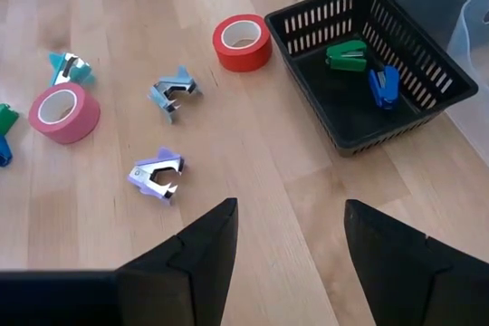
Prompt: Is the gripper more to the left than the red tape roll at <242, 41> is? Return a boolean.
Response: false

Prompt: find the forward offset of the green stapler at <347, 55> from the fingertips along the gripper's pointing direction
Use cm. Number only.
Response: 21.3

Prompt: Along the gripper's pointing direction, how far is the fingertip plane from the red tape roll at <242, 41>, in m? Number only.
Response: 0.263

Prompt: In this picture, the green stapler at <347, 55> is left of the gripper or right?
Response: right

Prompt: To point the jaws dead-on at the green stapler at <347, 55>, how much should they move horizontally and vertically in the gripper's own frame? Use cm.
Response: 6.8 right; 5.2 up

